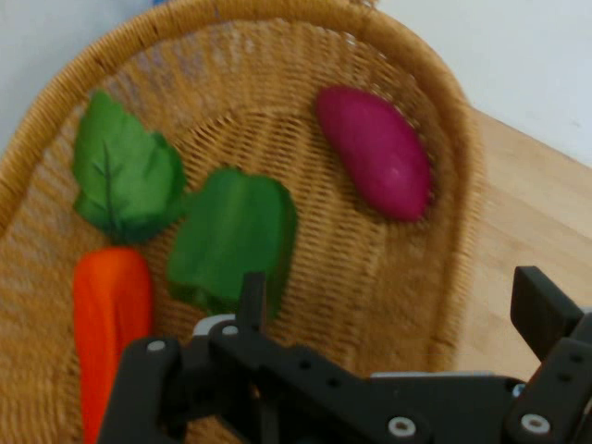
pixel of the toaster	Not in view
sensor-to-green leaf distance (centimeters)	34.5
the spot at pixel (115, 52) depth (from camera) (centimeters)	35.4
wicker basket position in the image	(369, 268)
